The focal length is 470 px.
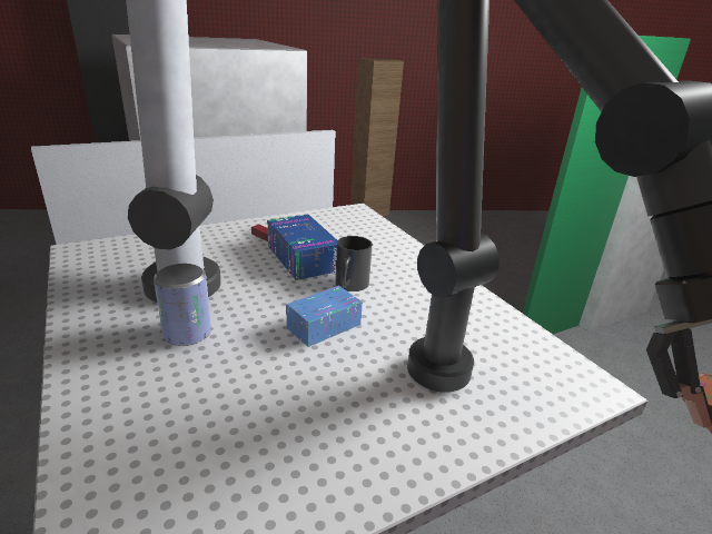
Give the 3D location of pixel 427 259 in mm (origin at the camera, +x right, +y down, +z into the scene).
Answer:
(93, -9, 616)

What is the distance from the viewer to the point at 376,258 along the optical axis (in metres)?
1.037

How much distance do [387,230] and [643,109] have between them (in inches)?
32.08

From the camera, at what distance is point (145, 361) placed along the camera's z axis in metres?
0.699

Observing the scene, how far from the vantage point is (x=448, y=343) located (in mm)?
656

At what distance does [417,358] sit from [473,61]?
395 mm

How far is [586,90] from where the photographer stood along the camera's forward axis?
42.6 centimetres

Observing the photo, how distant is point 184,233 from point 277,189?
686 mm

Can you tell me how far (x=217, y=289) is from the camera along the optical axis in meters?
0.876

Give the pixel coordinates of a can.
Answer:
(183,304)

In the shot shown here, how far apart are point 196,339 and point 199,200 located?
236mm

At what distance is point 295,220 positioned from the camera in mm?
1032

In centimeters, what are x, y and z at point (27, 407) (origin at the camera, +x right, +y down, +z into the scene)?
(-117.4, 50.3, 169.4)

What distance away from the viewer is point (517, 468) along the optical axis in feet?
1.899

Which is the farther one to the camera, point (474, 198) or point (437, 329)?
point (437, 329)

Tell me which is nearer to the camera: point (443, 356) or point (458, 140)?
point (458, 140)

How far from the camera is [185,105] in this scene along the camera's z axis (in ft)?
2.361

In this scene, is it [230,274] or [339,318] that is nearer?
[339,318]

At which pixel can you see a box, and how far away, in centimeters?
(303,246), 92.2 centimeters

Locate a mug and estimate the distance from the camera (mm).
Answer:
[353, 263], 878 mm
